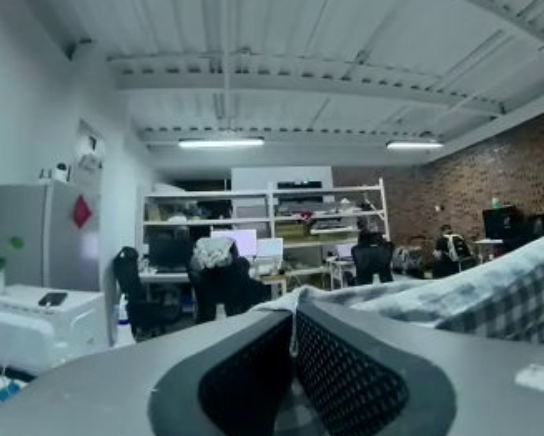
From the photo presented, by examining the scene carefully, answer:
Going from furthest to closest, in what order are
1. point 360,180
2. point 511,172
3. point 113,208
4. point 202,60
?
point 360,180 > point 511,172 > point 113,208 > point 202,60

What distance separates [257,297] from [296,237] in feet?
6.000

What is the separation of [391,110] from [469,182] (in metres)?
2.173

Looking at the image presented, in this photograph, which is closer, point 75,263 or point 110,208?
point 75,263

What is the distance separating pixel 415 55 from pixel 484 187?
116.71 inches

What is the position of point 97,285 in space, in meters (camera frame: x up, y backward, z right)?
(-0.464, -1.450, -1.116)

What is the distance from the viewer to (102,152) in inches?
80.07

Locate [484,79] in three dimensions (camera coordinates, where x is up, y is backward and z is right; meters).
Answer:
(1.673, -2.252, 2.727)

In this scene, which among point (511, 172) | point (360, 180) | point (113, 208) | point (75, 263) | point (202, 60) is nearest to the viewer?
point (75, 263)

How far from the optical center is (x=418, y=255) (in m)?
5.092

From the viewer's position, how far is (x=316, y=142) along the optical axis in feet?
13.276

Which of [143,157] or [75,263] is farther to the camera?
[143,157]

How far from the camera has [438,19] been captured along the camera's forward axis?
4.800 feet

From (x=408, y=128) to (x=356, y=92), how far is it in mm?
2067

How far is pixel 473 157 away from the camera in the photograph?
12.059 ft

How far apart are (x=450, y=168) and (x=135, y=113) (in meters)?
5.611

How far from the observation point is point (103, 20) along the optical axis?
56.09 inches

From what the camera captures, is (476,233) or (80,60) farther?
(476,233)

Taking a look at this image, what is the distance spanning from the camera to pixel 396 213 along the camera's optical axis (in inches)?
216.08

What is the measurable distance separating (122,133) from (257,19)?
1.854 meters

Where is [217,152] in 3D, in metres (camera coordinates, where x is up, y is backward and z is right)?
(1.101, -4.106, -0.943)

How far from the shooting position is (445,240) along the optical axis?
3489mm

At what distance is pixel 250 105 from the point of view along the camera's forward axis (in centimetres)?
307.9
